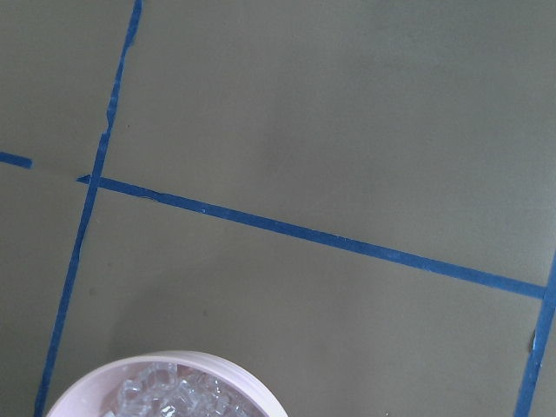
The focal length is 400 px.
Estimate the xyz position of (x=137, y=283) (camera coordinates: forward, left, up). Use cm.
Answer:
(37.1, 13.0, -7.1)

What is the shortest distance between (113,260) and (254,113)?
18.9cm

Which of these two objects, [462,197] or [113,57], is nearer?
[462,197]

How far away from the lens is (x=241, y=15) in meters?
0.36

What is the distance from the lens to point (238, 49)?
36.2 cm

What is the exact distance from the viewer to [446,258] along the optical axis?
32.4 centimetres

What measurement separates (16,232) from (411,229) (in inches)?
14.69

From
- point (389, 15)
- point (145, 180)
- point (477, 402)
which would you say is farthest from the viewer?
point (145, 180)

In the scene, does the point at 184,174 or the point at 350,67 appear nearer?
the point at 350,67

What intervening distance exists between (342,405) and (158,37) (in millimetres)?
366

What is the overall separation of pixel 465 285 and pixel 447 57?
18.6 centimetres

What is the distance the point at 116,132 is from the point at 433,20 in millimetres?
298

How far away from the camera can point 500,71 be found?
12.68 inches

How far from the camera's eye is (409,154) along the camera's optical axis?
0.33m

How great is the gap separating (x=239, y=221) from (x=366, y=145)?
0.13 m

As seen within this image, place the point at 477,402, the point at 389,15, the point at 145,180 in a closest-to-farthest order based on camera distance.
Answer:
the point at 477,402, the point at 389,15, the point at 145,180

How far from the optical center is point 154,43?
377 millimetres

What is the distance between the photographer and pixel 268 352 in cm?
34.6

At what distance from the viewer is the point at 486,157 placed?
32.1cm

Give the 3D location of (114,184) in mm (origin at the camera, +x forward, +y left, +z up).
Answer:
(379, 155, 21)

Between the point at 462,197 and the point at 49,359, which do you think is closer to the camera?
the point at 462,197

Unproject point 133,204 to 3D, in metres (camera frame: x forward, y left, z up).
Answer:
(0.374, 0.136, 0.002)

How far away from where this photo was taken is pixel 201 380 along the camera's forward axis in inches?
12.47
